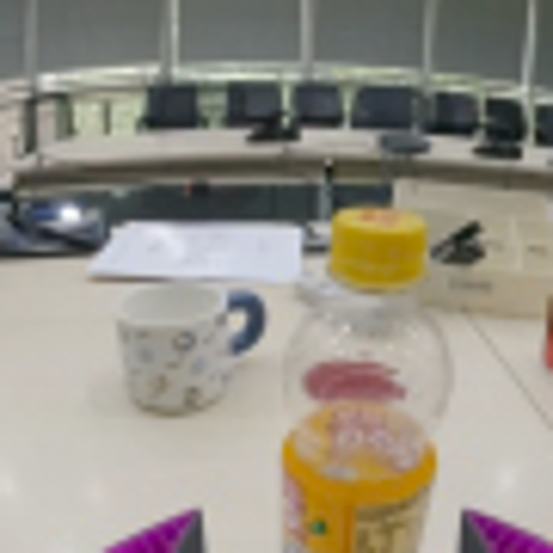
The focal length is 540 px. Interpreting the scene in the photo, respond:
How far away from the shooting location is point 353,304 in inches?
6.61

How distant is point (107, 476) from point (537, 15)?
6.706 metres

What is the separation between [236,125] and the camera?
15.720 feet

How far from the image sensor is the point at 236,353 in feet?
1.609

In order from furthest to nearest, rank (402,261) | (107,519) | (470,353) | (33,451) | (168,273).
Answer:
(168,273)
(470,353)
(33,451)
(107,519)
(402,261)

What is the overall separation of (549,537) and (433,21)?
5.941 metres

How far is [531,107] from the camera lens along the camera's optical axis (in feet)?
18.667

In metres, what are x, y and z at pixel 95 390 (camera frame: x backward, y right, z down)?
(-0.454, -0.164, 0.098)

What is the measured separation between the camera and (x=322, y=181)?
1.932 m

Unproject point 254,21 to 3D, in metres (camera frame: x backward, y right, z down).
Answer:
(-4.975, -0.266, -2.565)

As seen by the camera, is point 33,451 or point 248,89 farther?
point 248,89

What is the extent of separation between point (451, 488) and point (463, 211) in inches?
16.86

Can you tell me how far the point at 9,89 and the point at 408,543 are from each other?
566.7 cm

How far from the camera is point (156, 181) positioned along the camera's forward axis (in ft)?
6.283

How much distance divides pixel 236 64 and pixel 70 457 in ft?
17.256

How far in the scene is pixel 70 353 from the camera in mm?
520

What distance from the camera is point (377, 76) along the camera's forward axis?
5360mm

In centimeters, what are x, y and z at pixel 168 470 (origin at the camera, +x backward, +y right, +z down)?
(-35.9, -7.9, 13.5)

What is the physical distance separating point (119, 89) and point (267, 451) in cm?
522.4

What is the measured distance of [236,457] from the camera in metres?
0.372

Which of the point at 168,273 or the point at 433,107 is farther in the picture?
the point at 433,107

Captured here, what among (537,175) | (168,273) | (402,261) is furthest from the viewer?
(537,175)

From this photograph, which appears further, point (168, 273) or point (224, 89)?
point (224, 89)
